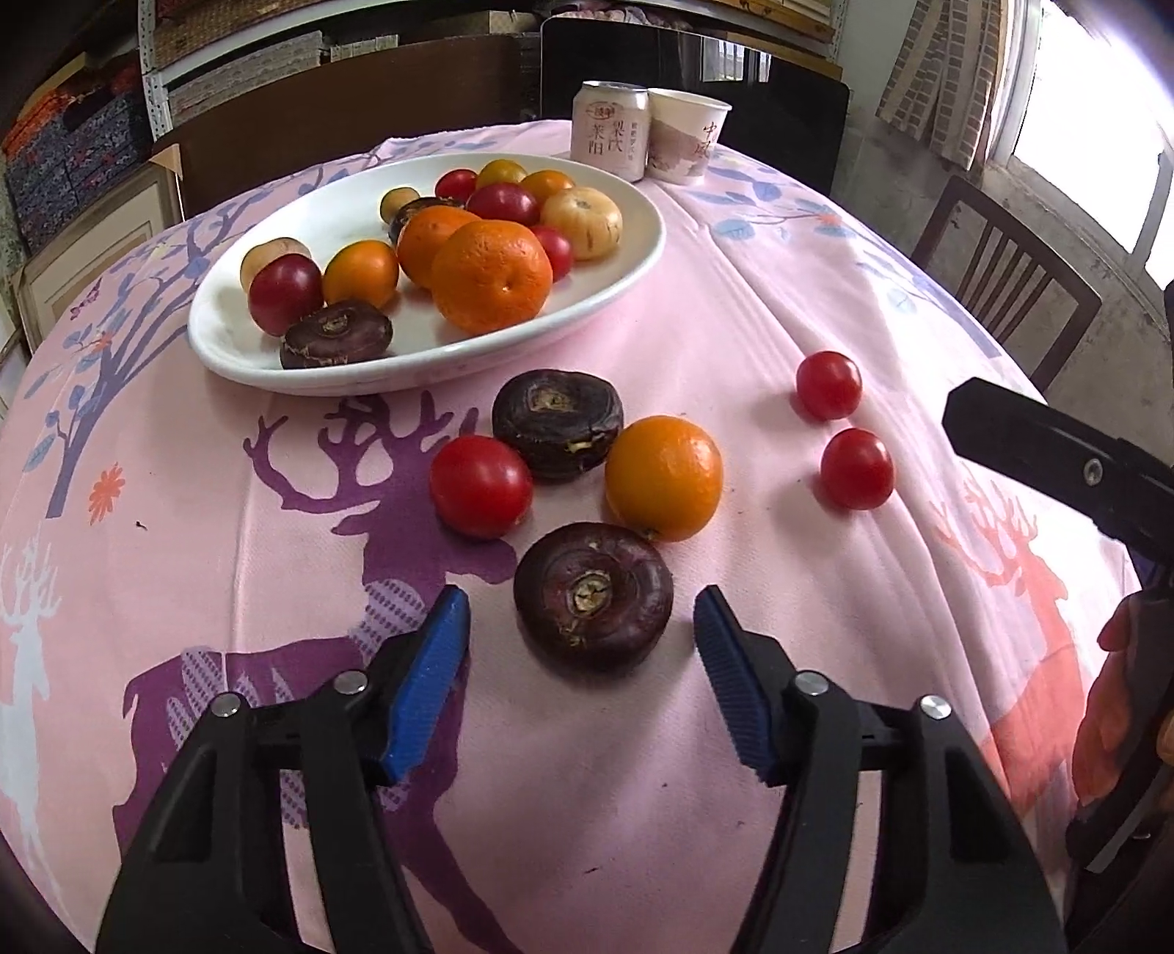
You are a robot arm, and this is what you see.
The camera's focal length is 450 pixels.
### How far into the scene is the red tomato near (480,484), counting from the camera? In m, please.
0.120 m or so.

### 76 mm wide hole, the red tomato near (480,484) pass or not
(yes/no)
Yes

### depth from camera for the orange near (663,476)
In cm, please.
It's roughly 12.1 cm from the lens.

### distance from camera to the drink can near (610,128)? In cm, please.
It's about 27.1 cm away.

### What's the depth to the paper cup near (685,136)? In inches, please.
I'd estimate 11.2 in.

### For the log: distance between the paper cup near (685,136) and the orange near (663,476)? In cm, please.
Best guess: 33.4 cm.

